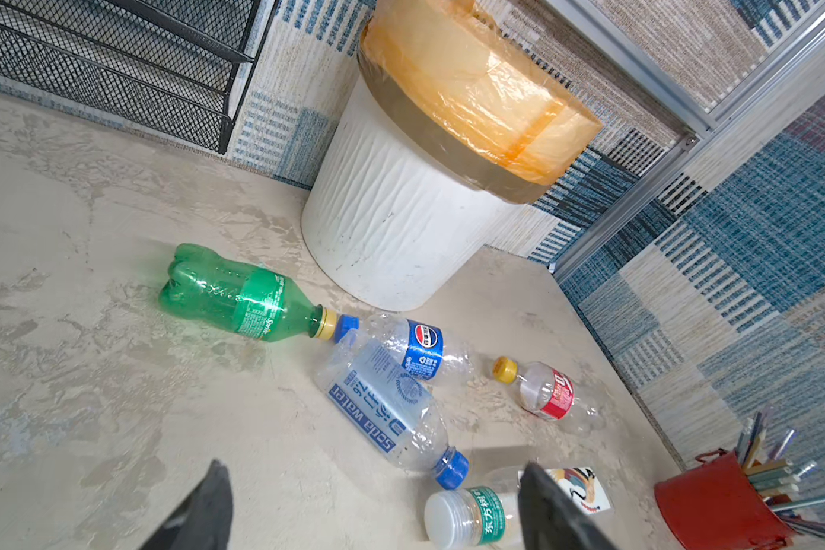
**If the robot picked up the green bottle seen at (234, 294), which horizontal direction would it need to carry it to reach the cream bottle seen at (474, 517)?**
right

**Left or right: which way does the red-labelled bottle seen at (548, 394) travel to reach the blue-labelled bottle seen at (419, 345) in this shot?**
left

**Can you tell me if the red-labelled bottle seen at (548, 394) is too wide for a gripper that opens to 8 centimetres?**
nope

